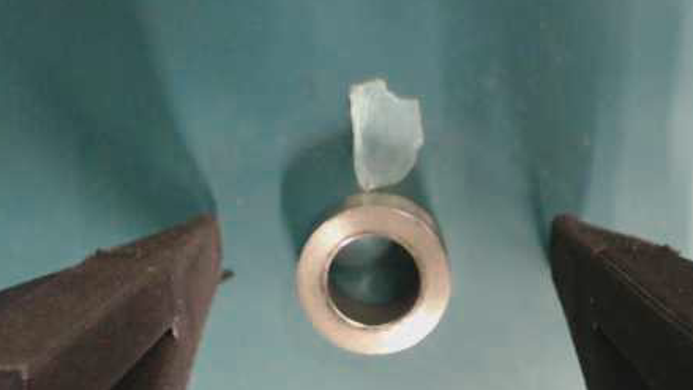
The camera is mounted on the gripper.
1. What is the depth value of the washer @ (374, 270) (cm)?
16.4 cm
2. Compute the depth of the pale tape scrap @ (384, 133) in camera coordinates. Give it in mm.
157 mm
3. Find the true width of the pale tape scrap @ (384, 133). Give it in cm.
1.1 cm
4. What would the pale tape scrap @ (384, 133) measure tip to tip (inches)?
0.7 in
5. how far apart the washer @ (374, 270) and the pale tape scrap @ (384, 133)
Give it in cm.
2.3 cm
